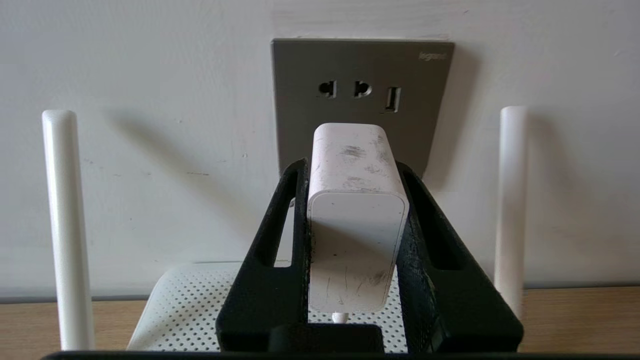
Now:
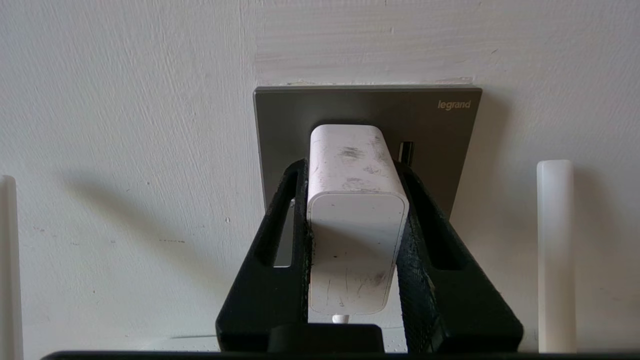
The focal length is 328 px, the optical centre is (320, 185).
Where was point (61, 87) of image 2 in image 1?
[113, 36]
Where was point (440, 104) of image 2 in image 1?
[421, 55]
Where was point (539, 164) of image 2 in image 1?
[502, 110]
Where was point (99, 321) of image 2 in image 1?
[133, 246]
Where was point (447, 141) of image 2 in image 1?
[426, 87]
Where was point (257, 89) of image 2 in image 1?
[274, 40]
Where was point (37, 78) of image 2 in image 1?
[95, 28]
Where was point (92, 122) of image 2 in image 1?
[137, 67]
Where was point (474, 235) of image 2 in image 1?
[450, 173]
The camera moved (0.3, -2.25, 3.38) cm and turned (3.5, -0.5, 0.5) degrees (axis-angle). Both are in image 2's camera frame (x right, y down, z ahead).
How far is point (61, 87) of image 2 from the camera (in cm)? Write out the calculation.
Same point in image 1: (113, 36)
Lens distortion: small
Corrected for the turn = (113, 36) rotated by (-3.5, 0.5, -0.5) degrees = (121, 62)
Parallax in x = 121 - 61 = 60 px
Pixels from centre = 121 - 320 = -199 px
Depth = (focal length × move right - pixels from centre × move ahead) / parallax = (328 × 0.3 - (-199) × 3.38) / 60 = (98.4 - (-672.62)) / 60 = 771.02 / 60 = 12.9 cm
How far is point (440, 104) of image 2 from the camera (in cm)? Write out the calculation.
Same point in image 1: (421, 55)
Lens distortion: small
Corrected for the turn = (421, 55) rotated by (-3.5, 0.5, -0.5) degrees = (421, 76)
Parallax in y = 76 - 104 = -28 px
Pixels from centre = 76 - 185 = -109 px
Depth = (focal length × move down - pixels from centre × move ahead) / parallax = (328 × (-2.25) - (-109) × 3.38) / (-28) = (-738 - (-368.42)) / (-28) = -369.58 / (-28) = 13.2 cm
